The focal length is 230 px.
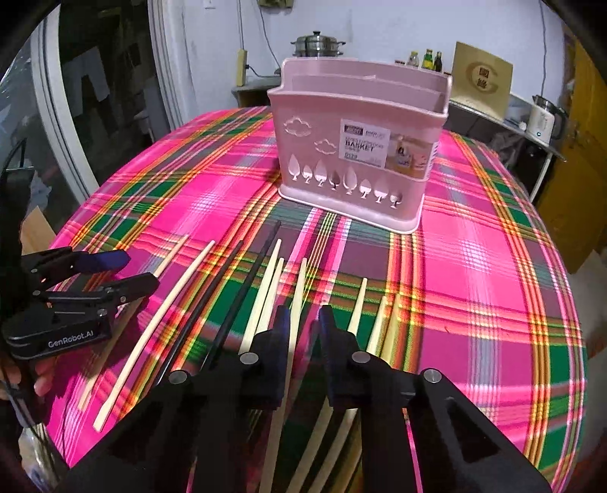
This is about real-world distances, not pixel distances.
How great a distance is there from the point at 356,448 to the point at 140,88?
10.630 feet

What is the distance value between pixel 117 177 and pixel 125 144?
2.870 metres

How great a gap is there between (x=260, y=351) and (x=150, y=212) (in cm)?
24.7

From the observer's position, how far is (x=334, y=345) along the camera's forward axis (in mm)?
90

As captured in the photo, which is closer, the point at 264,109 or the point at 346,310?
the point at 346,310

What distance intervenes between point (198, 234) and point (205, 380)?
0.168 m

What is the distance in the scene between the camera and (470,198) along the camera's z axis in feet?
0.755

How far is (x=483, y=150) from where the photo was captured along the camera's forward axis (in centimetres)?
35.4

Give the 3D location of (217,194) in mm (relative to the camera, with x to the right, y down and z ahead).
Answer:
(-96, -68, 248)

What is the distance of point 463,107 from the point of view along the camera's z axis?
2.246ft

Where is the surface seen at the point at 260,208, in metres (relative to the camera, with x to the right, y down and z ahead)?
(-0.040, -0.045, 0.223)

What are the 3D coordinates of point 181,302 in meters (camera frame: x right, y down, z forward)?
(-0.092, 0.037, 0.159)

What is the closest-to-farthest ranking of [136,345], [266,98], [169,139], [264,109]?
[136,345] → [169,139] → [264,109] → [266,98]

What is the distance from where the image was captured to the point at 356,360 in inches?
3.02

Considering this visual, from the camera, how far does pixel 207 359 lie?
130mm

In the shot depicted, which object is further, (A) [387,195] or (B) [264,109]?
(B) [264,109]

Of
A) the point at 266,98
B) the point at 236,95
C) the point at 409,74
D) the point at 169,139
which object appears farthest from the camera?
the point at 266,98

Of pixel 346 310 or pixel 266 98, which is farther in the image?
pixel 266 98

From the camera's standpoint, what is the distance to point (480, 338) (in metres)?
0.123

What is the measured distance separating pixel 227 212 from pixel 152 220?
9.8 cm

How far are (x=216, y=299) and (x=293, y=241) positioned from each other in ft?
0.255

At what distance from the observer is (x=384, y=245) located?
0.186 metres

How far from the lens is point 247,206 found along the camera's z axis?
0.229 metres
